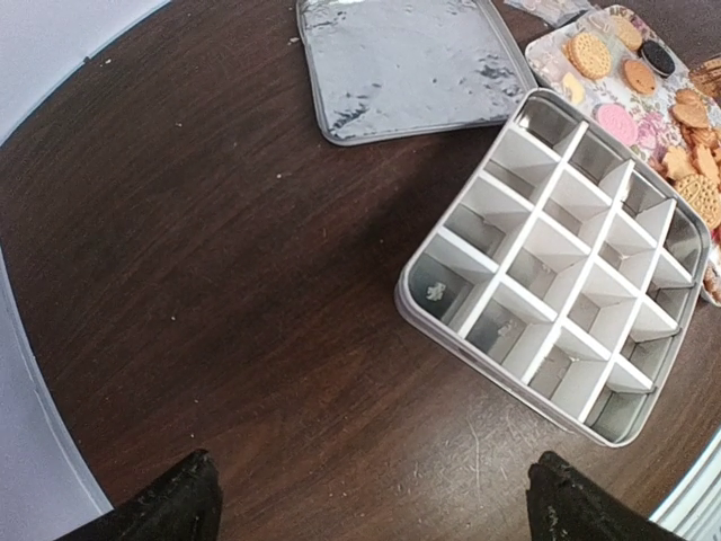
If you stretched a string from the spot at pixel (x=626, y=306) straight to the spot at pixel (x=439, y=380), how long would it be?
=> 13.6 cm.
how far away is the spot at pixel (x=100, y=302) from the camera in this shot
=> 25.2 cm.
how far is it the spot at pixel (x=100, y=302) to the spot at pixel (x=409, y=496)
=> 27.7 cm.
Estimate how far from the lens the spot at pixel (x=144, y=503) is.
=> 6.1 cm.
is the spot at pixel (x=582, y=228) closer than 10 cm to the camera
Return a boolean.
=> False
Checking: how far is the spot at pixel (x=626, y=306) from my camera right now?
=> 20.9 cm.
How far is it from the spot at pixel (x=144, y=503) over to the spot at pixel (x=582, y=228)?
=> 28.3 cm.
